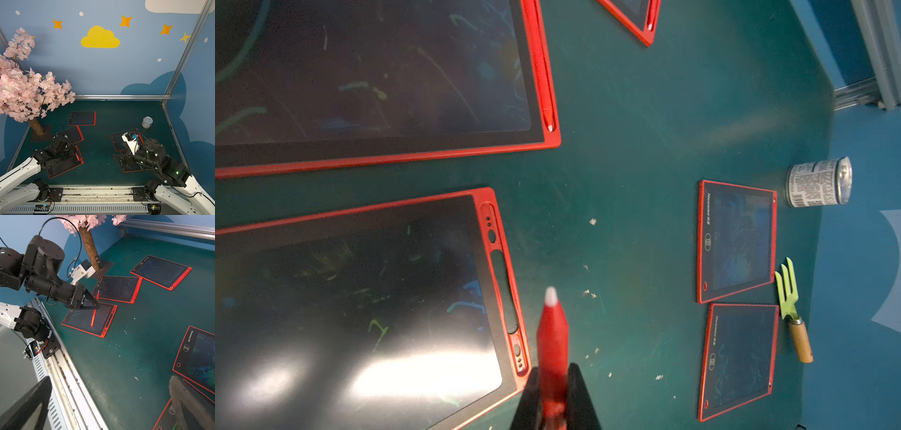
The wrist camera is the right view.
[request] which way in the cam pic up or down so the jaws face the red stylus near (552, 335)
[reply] up
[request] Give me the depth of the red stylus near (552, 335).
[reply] about 8.0cm
